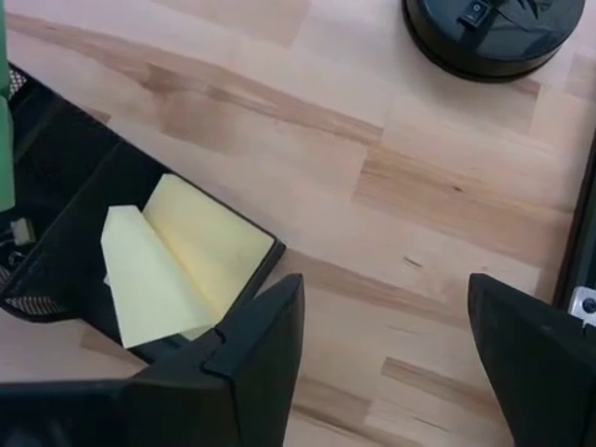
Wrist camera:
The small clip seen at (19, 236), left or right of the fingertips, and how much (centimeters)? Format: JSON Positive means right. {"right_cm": -22.1}
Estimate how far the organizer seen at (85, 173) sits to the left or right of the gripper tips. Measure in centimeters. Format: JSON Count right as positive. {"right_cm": -15.5}
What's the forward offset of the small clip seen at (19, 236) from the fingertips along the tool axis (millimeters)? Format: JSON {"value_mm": 133}
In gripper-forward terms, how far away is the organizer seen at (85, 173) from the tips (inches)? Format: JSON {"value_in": 4.4}
